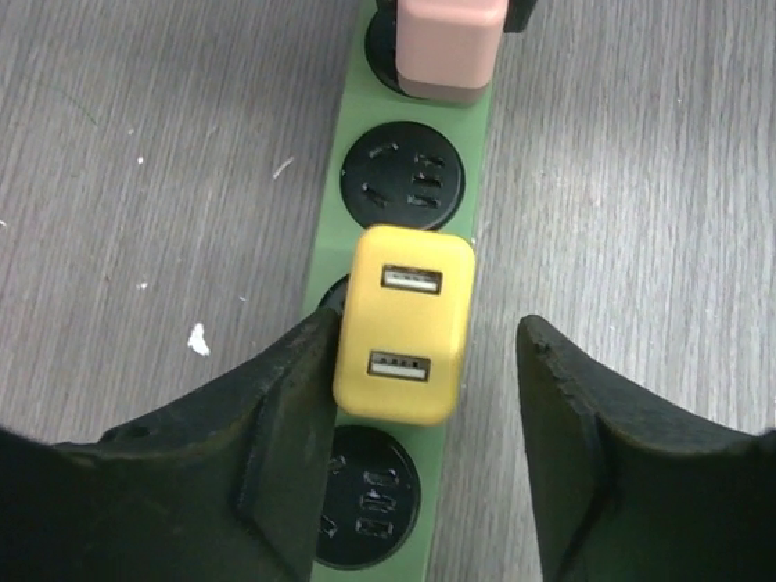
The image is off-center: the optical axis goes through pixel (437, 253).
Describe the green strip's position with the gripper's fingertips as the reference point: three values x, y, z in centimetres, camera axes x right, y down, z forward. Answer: [-1.6, -6.3, 3.1]
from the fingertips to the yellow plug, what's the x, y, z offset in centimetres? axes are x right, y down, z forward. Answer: [-0.3, -1.2, -2.2]
